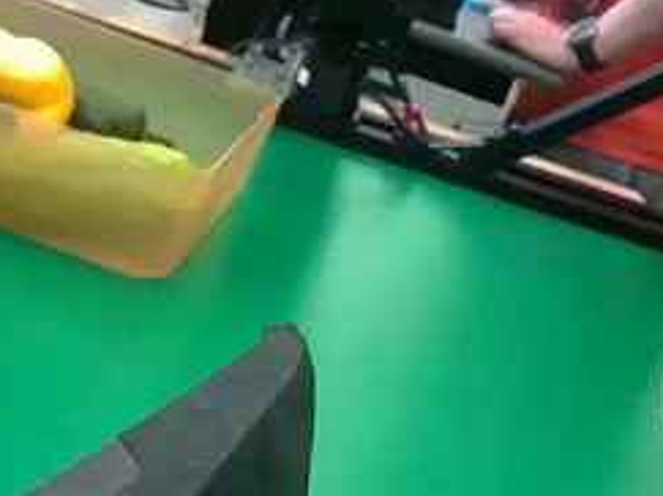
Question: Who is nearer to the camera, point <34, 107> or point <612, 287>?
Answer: point <34, 107>

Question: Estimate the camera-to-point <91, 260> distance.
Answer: 46.8 centimetres

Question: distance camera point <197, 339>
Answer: 43.7 centimetres

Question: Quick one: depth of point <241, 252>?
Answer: 53.2 centimetres

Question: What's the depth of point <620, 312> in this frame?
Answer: 62.8 centimetres

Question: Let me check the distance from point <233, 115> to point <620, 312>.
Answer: 30.9 centimetres

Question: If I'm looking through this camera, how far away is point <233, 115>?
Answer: 60.3 centimetres

